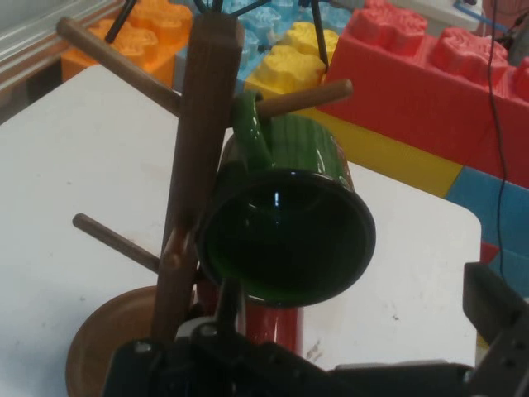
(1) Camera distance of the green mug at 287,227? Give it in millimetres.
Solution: 307 mm
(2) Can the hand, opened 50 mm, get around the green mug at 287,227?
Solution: no
